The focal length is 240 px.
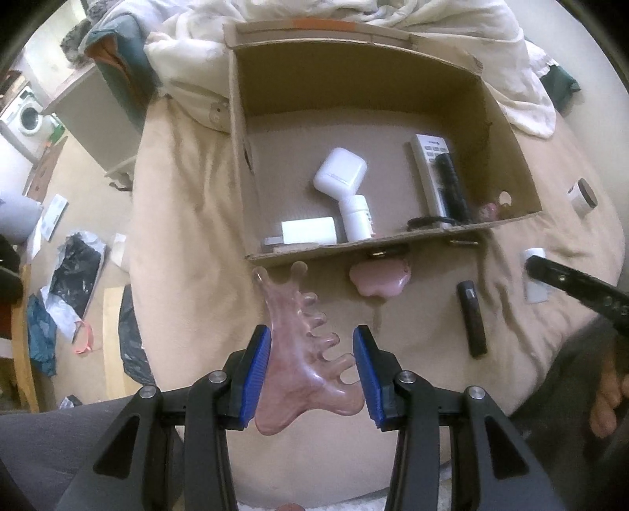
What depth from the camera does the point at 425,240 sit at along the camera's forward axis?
0.238m

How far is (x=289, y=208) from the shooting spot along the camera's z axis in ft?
0.755

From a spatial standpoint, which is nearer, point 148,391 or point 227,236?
point 148,391

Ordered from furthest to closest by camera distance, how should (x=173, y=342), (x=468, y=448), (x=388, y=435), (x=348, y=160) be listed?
(x=348, y=160) > (x=173, y=342) > (x=388, y=435) > (x=468, y=448)

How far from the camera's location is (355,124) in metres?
0.250

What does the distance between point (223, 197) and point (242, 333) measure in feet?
0.468

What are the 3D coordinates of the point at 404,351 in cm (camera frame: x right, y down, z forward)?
(8.5, 7.7, 20.2)

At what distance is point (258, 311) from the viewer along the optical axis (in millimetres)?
208

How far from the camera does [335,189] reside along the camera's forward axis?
219 millimetres

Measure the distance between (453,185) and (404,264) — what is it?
0.111 meters

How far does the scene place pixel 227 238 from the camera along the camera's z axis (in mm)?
228

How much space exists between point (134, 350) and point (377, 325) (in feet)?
2.007

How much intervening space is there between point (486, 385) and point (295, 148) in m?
0.331

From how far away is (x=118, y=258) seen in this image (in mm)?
683

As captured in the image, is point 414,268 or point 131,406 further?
point 414,268

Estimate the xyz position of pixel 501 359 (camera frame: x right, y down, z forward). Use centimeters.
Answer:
(21.1, 10.2, 19.5)

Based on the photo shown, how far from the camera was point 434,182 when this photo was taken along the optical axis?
0.232 m

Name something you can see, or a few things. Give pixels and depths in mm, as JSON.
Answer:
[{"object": "bed", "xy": [189, 220], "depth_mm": 233}, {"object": "cardboard box", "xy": [481, 131], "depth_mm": 211}]
